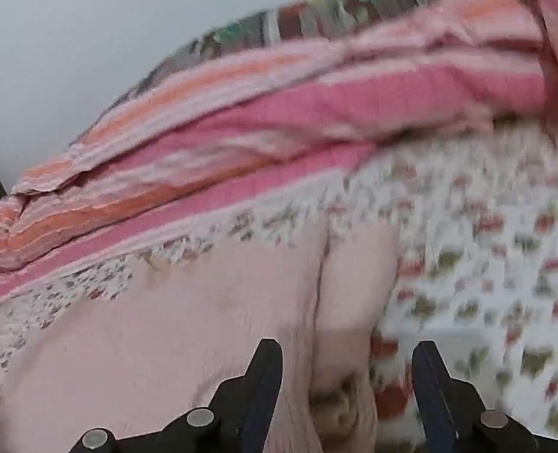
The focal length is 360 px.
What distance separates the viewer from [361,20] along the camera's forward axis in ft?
1.800

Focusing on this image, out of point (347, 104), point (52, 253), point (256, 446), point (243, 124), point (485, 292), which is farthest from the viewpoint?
point (52, 253)

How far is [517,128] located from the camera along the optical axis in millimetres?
435

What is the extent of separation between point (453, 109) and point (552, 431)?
437 millimetres

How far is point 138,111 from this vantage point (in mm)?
598

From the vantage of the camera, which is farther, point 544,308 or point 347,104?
point 347,104

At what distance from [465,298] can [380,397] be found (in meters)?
0.081

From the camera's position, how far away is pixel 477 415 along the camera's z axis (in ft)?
0.220

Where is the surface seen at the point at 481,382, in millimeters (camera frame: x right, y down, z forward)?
(94, 74, 143)

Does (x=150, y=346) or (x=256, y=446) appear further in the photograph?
(x=150, y=346)

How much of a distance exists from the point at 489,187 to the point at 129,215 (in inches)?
23.14

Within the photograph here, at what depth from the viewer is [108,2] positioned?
723 millimetres

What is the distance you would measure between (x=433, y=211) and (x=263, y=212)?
0.734 feet

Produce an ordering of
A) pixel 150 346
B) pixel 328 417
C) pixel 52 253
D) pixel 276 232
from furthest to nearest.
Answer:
pixel 52 253 > pixel 276 232 > pixel 150 346 > pixel 328 417

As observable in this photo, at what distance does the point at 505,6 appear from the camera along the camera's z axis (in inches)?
15.15

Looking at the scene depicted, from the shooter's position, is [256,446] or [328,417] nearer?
[256,446]

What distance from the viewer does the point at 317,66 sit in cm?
49.4

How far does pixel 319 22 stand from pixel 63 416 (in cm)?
67.4

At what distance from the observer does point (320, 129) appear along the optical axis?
49.6 centimetres

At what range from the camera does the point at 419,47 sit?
1.413 feet

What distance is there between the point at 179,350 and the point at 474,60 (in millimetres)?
489

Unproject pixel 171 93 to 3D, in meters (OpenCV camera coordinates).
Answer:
(-0.188, -0.225, 0.575)

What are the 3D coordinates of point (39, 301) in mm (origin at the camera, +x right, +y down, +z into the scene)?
(-448, 121, 556)
